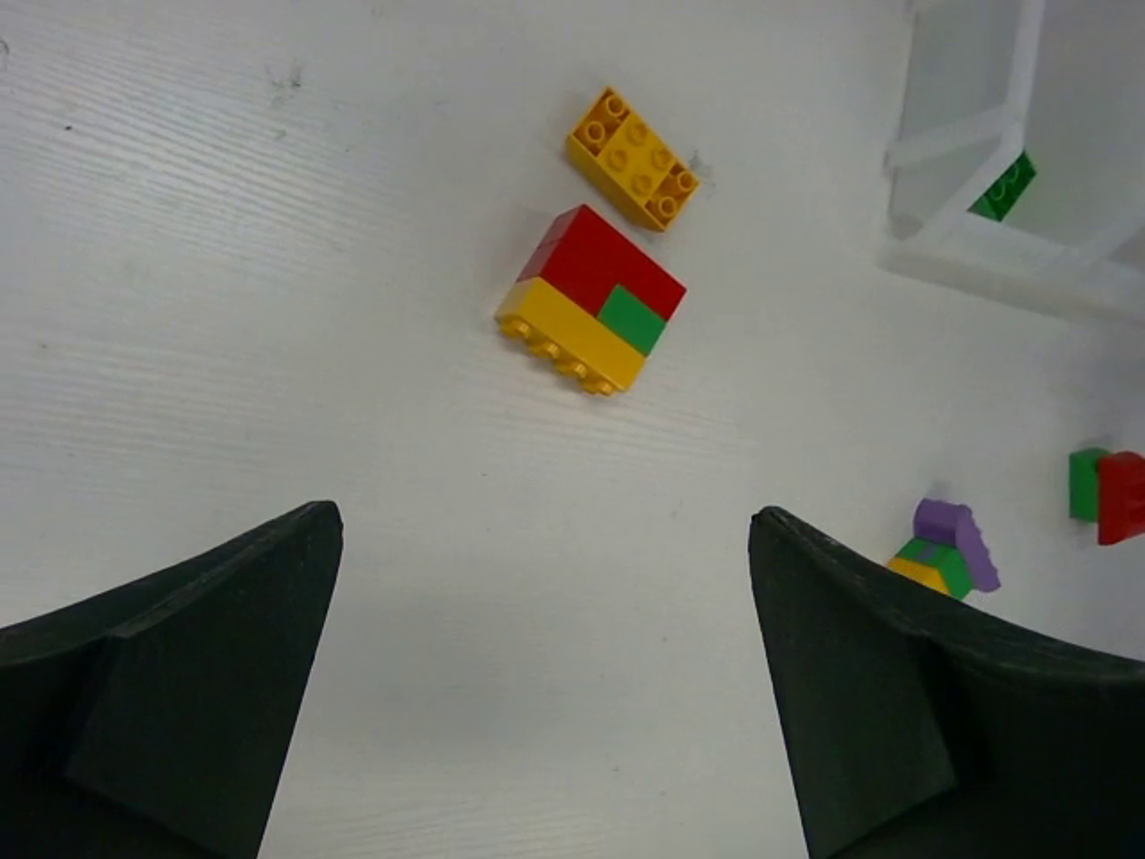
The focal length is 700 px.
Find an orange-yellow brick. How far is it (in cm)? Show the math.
Pixel: (632, 158)
Edge pixels: (583, 117), (678, 211)
Size in pixels = sqrt((678 - 583)**2 + (211 - 117)**2) = 134 px
Actual size ~ 6.1 cm
Distance from the camera = focal length * actual size / size in pixels = 700 * 6.1 / 134 = 31.9 cm
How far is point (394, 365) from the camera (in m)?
0.303
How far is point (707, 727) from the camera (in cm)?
38.8
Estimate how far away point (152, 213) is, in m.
0.263
